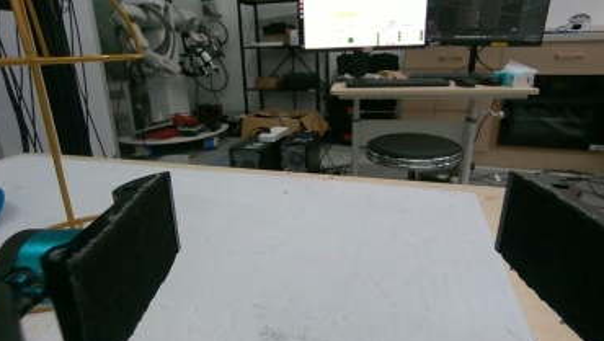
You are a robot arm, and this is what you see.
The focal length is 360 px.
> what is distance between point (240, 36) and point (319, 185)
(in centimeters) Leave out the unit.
285.8
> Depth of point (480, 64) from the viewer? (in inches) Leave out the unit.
87.3
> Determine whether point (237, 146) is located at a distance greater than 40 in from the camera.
Yes
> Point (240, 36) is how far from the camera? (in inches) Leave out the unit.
119.4
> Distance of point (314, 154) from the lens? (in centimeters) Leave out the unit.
195.7
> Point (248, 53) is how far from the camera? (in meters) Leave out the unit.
3.403
